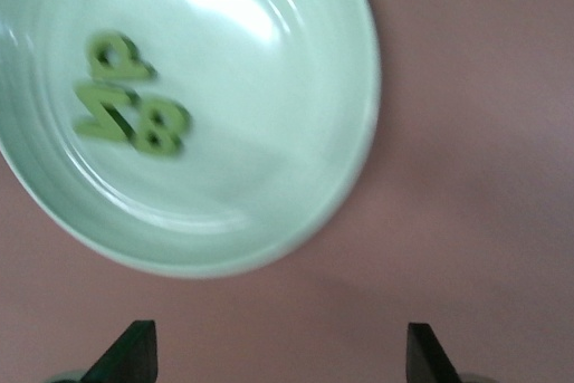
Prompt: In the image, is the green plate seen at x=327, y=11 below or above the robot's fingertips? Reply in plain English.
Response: The green plate seen at x=327, y=11 appears above the robot's fingertips in the image.

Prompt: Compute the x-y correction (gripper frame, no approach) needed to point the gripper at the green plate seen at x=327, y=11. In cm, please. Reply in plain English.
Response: Go 2 cm right and 14 cm up.

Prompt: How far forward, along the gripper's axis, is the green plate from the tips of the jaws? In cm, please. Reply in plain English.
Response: Roughly 5 cm.

